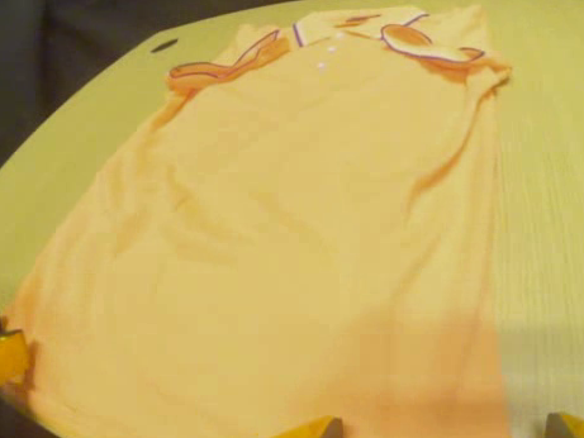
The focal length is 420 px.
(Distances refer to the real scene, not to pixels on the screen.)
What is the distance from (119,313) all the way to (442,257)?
0.185 meters

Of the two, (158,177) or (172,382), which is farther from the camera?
(158,177)

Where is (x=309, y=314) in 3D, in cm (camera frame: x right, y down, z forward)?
(0.7, 4.9, 18.2)

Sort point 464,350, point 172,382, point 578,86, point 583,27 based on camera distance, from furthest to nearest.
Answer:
point 583,27 → point 578,86 → point 172,382 → point 464,350

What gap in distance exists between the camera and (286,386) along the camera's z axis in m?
0.161

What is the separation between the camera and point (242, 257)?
0.717 ft

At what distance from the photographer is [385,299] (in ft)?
0.573

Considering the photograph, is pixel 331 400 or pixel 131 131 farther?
pixel 131 131

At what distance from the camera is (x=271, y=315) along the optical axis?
0.188 meters

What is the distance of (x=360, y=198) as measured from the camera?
226mm

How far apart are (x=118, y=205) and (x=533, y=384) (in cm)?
29.3

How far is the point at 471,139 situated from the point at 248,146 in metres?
0.158

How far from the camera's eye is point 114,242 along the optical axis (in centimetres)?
26.2

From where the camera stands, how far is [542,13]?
1.327ft

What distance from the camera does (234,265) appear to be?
0.711 feet

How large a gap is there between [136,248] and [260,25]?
1.569ft

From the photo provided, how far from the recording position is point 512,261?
6.66 inches

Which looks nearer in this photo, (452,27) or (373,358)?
(373,358)

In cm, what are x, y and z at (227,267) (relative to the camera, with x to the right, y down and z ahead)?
(-3.6, 2.8, 21.7)

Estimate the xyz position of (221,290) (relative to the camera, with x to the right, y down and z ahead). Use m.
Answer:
(-0.039, 0.040, 0.208)

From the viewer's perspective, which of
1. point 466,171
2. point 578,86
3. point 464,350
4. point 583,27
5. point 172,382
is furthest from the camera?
point 583,27

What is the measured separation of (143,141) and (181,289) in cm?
19.5

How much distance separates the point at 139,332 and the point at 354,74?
288 millimetres
